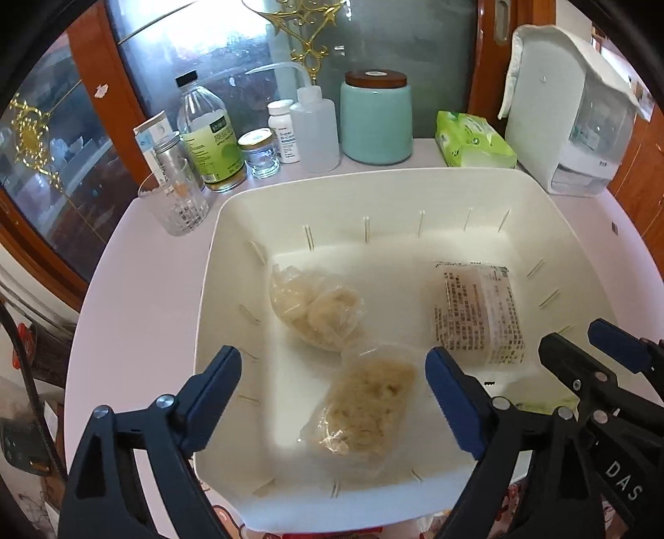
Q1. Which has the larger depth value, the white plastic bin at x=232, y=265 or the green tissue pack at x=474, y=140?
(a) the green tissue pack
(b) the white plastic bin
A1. (a) the green tissue pack

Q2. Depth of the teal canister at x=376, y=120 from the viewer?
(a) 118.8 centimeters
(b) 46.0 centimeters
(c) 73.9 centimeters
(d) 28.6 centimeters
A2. (d) 28.6 centimeters

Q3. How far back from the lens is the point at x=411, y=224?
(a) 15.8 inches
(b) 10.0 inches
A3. (b) 10.0 inches

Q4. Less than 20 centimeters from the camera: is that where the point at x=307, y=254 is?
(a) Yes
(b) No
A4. (b) No

